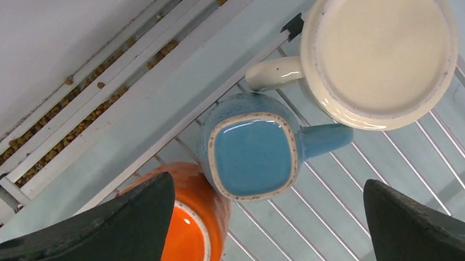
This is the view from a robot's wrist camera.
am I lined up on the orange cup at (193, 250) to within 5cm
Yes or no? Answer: No
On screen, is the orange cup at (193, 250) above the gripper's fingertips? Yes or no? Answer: No
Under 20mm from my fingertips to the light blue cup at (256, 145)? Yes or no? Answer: No
